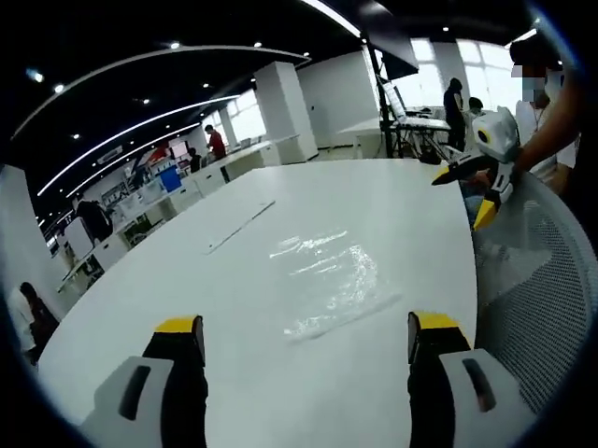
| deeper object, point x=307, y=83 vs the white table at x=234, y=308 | point x=307, y=83 |
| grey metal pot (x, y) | Grey metal pot not found. |
